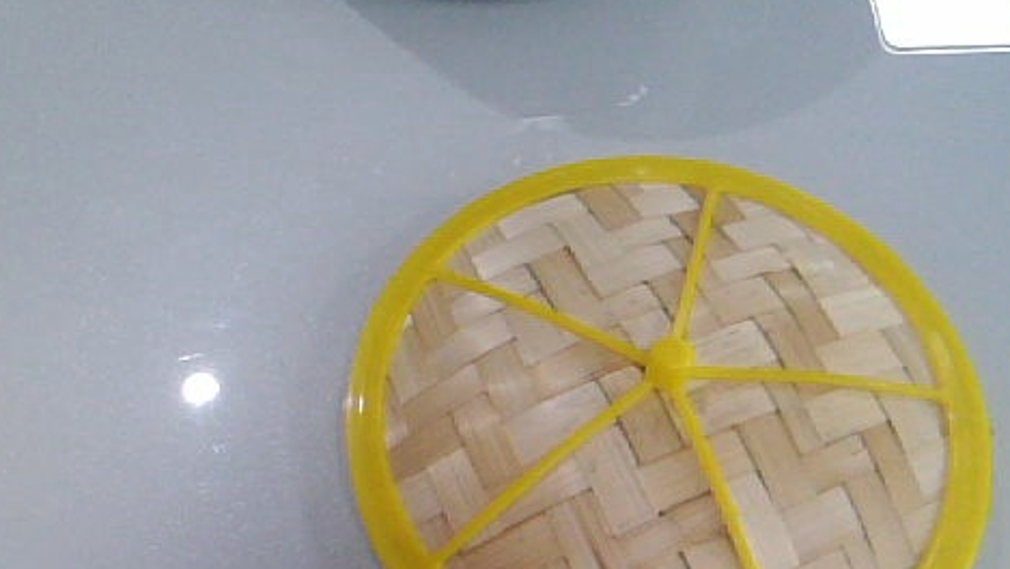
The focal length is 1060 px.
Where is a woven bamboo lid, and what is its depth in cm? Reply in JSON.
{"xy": [653, 386], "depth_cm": 35.2}
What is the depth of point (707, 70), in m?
0.473
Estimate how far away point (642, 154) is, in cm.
45.2
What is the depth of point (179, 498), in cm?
38.3
